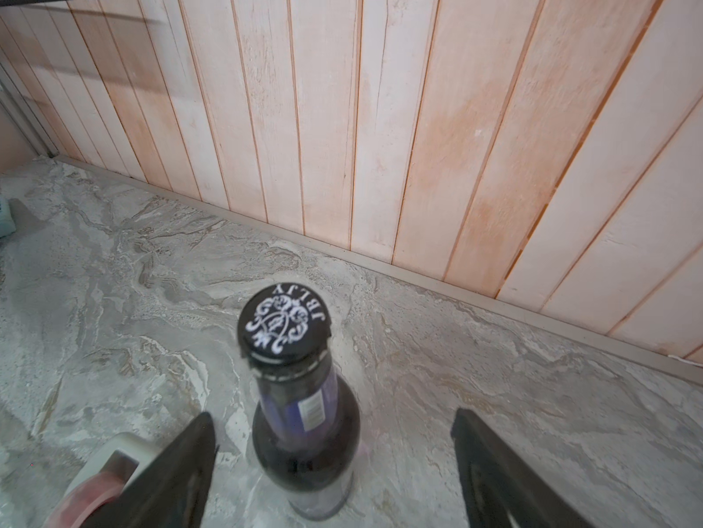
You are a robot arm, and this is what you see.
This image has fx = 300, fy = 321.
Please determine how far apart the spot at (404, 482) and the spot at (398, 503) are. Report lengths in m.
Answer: 0.014m
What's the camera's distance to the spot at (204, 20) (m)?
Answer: 0.317m
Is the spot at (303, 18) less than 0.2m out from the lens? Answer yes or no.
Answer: no
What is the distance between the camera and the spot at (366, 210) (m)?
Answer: 0.374m
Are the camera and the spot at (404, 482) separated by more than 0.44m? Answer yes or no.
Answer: no
